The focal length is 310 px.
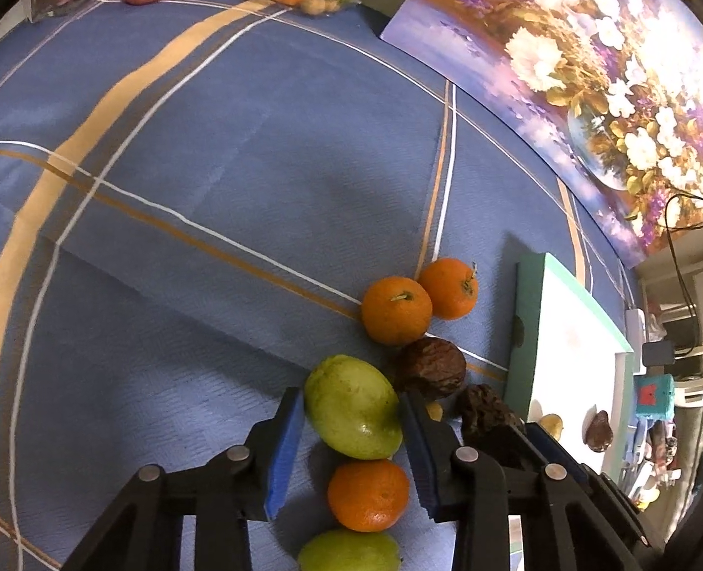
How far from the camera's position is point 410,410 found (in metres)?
0.102

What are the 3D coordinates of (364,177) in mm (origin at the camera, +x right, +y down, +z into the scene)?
(8, -67, 180)

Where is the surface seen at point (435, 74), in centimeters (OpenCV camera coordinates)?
(9.1, -23.3, 26.6)

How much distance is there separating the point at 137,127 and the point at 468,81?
12.74 inches

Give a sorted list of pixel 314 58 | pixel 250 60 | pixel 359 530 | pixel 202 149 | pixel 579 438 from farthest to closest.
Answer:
pixel 579 438 > pixel 314 58 > pixel 250 60 > pixel 202 149 > pixel 359 530

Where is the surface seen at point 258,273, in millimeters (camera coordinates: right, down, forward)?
(-44, -6, 140)

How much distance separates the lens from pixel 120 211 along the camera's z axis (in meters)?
0.116

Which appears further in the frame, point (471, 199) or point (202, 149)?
point (471, 199)

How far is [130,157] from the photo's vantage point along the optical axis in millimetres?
123

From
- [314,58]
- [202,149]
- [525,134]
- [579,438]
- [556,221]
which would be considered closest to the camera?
[202,149]

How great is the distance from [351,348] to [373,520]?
8.4cm

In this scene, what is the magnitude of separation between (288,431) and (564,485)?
0.279 ft

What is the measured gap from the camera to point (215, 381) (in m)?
0.119

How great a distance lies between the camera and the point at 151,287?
0.116m

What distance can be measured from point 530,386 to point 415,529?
115 mm

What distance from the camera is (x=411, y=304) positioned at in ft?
0.458

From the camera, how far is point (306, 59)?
19.2 cm

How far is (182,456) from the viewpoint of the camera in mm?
103

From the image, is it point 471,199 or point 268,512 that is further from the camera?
point 471,199

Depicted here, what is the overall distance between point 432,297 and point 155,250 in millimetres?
143

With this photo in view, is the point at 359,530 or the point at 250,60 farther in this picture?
the point at 250,60

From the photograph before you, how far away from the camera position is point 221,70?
159 mm

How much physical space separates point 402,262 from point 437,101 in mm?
184
